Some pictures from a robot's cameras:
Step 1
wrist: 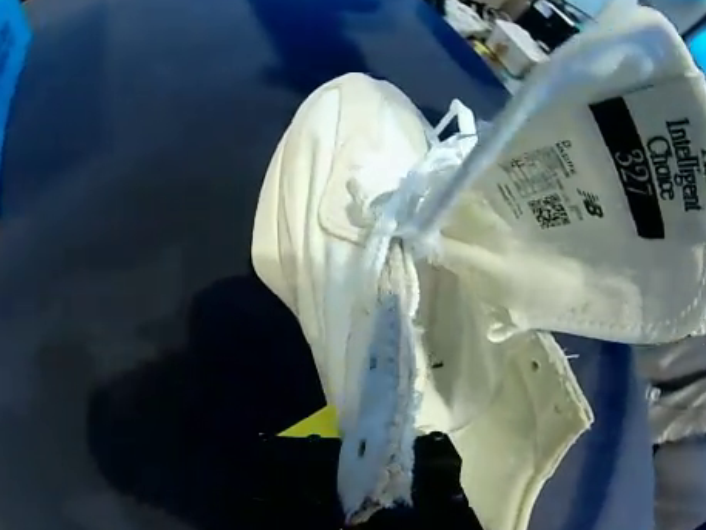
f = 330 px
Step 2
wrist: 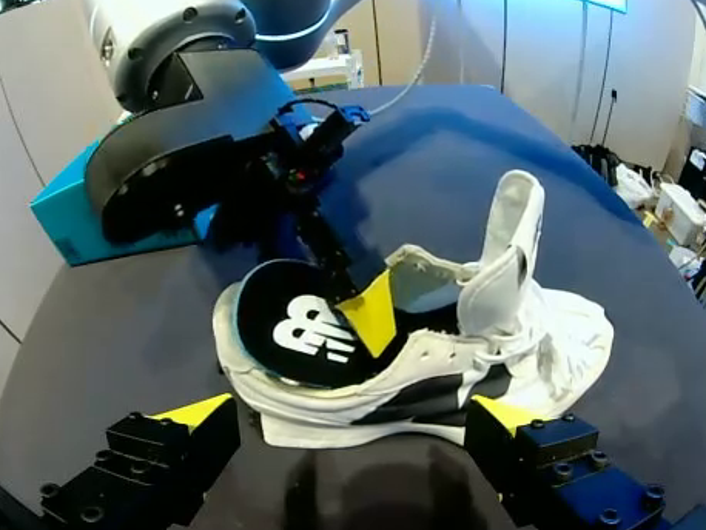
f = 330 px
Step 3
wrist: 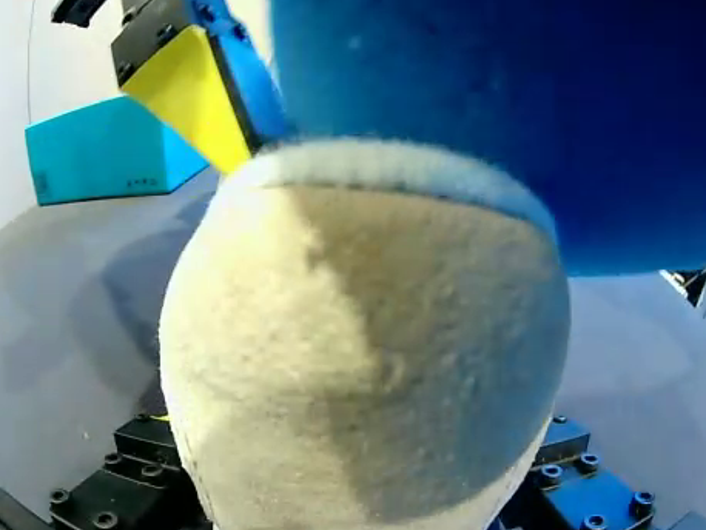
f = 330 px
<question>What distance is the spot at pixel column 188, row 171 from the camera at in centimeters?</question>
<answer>41.6 cm</answer>
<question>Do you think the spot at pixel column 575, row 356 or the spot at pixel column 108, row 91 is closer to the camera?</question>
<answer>the spot at pixel column 575, row 356</answer>
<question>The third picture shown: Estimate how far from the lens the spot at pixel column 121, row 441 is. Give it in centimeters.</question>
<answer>5.4 cm</answer>
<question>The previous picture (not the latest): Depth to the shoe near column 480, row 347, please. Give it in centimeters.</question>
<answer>15.0 cm</answer>
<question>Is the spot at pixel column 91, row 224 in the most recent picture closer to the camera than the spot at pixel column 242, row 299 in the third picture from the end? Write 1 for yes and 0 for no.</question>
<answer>0</answer>
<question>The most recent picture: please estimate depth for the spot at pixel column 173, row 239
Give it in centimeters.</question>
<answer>26.5 cm</answer>
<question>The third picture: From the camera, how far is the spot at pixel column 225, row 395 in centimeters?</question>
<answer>4.4 cm</answer>
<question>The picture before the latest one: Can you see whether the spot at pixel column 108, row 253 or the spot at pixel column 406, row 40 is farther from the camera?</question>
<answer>the spot at pixel column 406, row 40</answer>
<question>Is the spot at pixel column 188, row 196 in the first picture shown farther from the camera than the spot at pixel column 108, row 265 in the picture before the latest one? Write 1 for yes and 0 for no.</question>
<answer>0</answer>
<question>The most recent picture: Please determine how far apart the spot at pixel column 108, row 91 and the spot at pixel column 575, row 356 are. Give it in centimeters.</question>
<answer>238.5 cm</answer>
